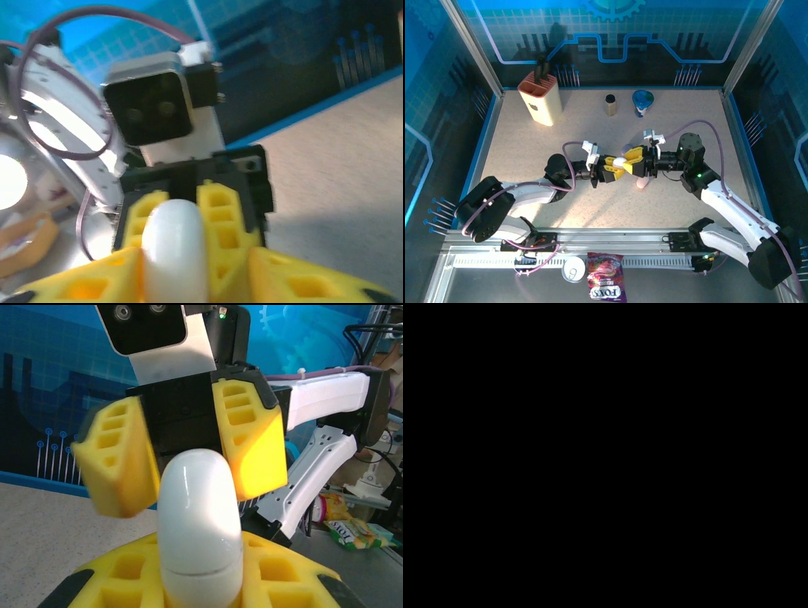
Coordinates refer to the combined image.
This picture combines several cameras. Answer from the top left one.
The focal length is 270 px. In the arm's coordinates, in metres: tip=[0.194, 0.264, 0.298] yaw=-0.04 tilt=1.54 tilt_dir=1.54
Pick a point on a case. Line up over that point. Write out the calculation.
Case: pixel (172, 251)
Where the gripper would land: (196, 261)
Error right in the image ≈ -0.002 m
Error up in the image ≈ -0.006 m, after correcting for the viewing angle (in raw pixels, the point is above the landing spot)
Image right, in the arm's axes = (cos(yaw), sin(yaw)) = (cos(-0.04), sin(-0.04)) = (0.999, -0.040)
Image up, in the arm's axes = (-sin(yaw), cos(yaw)) = (0.040, 0.999)
Move = error right · image right + error up · image up = -0.002 · (0.999, -0.040) + (-0.006) · (0.040, 0.999) = (-0.002, -0.006) m
Goal = tip + move = (0.194, 0.264) + (-0.002, -0.006) = (0.192, 0.258) m
Length of the move = √((-0.002)² + (-0.006)²) = 0.006 m
Lined up before moving (within 0.02 m)? 0.006 < 0.02, so yes
